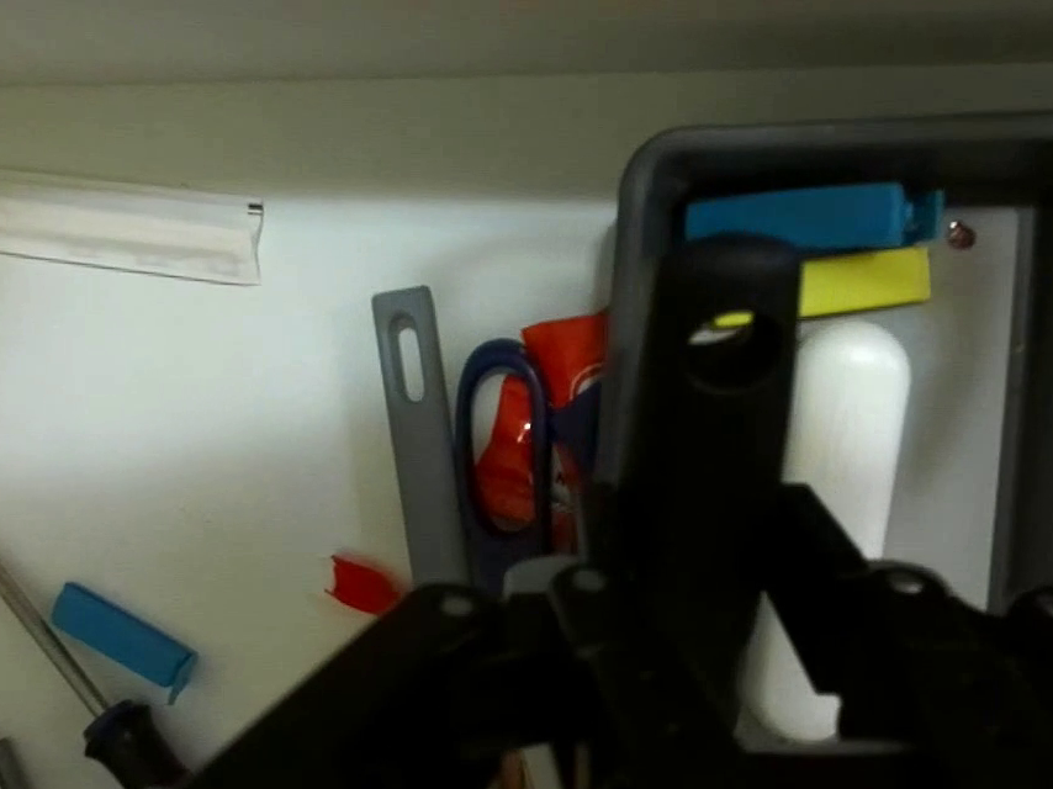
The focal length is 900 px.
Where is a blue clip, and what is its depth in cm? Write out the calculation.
Position in the image: (110, 630)
Edge pixels: (59, 594), (187, 681)
Size in the image = sqrt((187 - 59)**2 + (681 - 594)**2) = 155 px
Physical size ~ 5.8 cm
Depth = focal length * physical size / size in the image = 900 * 5.8 / 155 = 33.7 cm
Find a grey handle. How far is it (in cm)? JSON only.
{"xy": [401, 310], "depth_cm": 27.3}
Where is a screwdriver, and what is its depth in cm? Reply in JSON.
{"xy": [121, 735], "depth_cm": 32.0}
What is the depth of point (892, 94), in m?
0.24
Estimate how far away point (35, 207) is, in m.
0.31
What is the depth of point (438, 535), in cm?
27.9
